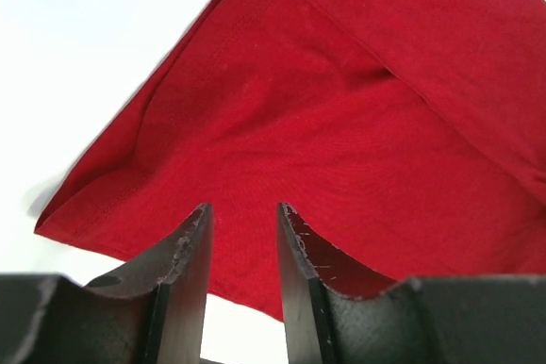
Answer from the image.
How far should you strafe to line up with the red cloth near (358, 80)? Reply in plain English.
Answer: To be in line with the red cloth near (358, 80), the fingertips should slide 8.9cm right.
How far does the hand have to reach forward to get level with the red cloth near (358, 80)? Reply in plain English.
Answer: Along the gripper's pointing direction, the red cloth near (358, 80) lies ahead of the fingertips by 14.5cm.
